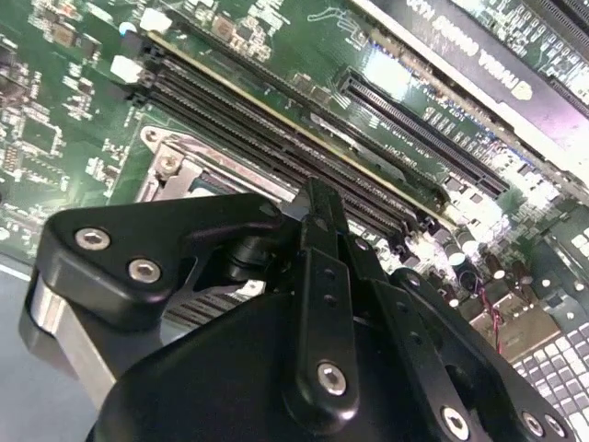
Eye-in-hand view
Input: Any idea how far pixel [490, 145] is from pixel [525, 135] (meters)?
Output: 0.08 m
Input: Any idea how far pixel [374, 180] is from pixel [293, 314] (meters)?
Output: 0.11 m
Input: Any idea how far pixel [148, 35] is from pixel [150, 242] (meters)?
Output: 0.09 m
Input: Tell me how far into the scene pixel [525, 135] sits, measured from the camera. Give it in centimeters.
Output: 9 cm
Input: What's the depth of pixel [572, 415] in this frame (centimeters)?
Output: 16 cm
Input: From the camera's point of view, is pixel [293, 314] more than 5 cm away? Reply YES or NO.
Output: YES
